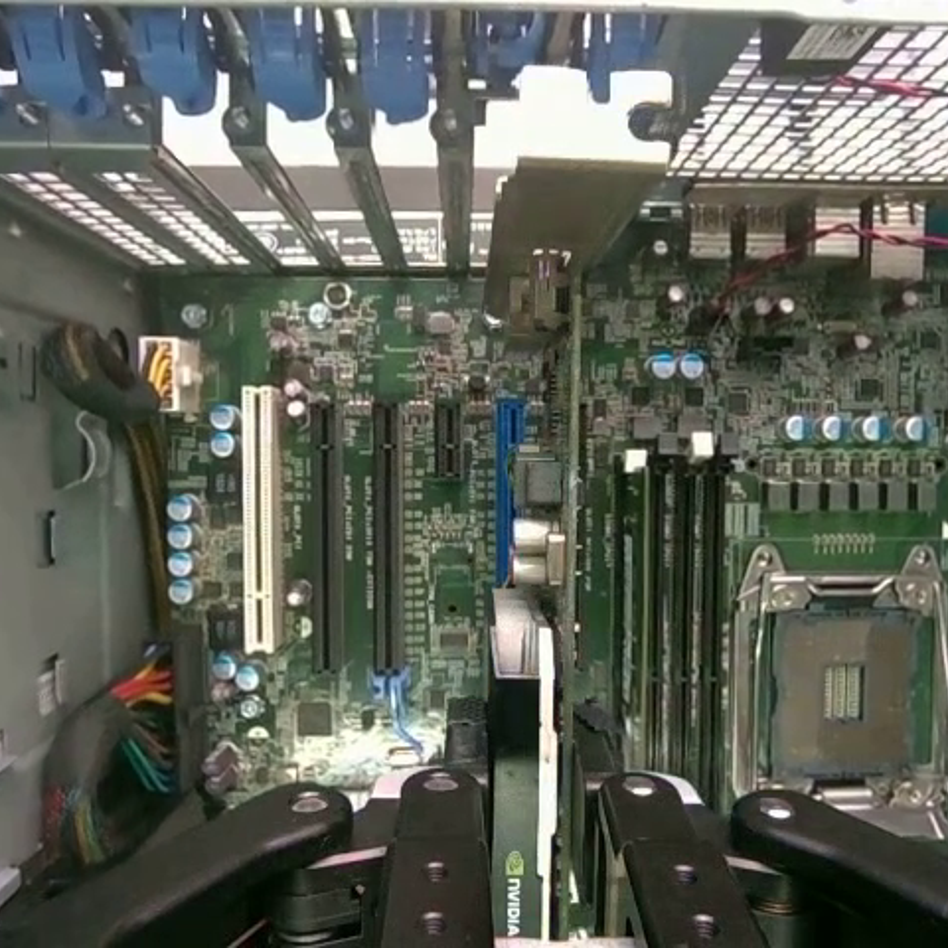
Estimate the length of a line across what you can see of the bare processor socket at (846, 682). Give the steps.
Actual size ~ 7.5 cm
Edge pixels: (846, 571), (846, 785)
Size in pixels = 785 - 571 = 214 px
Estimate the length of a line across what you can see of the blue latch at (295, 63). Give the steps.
Actual size ~ 1.2 cm
Edge pixels: (253, 70), (321, 59)
Size in pixels = sqrt((321 - 253)**2 + (70 - 59)**2) = 69 px
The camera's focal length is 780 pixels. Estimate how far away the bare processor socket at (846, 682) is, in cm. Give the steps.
Distance = focal length * actual size / size in pixels = 780 * 7.5 / 214 = 27.3 cm
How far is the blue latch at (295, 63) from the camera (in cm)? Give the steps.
Distance = focal length * actual size / size in pixels = 780 * 1.2 / 69 = 13.6 cm
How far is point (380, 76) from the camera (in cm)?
14.0
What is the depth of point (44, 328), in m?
0.200
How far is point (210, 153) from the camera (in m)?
0.157
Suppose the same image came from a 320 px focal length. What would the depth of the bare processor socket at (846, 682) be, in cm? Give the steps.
Distance = focal length * actual size / size in pixels = 320 * 7.5 / 214 = 11.2 cm
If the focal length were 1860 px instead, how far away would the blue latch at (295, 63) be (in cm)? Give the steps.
Distance = focal length * actual size / size in pixels = 1860 * 1.2 / 69 = 32.3 cm
